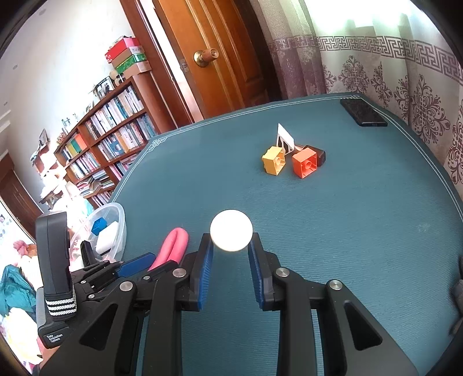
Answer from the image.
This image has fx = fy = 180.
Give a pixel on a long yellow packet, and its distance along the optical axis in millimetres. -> The camera can't see the long yellow packet from here.
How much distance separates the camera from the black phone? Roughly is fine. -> Close to 294 millimeters.
